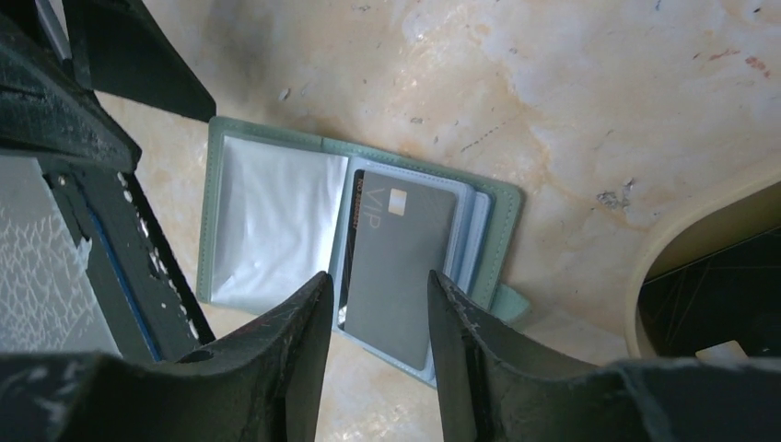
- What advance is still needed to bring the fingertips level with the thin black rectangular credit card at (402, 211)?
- 0.039 m.
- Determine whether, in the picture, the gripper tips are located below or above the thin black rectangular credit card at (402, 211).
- Below.
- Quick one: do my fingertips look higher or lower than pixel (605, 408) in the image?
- Higher.
